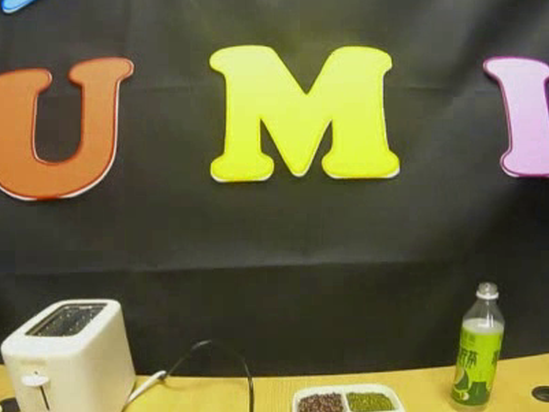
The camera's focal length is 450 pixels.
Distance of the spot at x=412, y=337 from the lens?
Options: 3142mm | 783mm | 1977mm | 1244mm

783mm

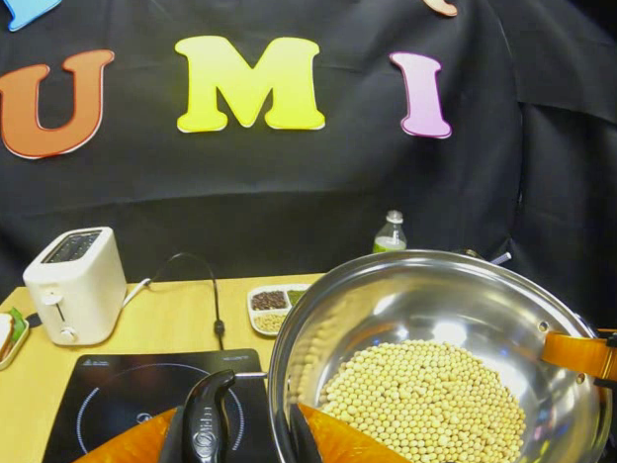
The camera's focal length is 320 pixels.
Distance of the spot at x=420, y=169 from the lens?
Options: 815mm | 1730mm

815mm

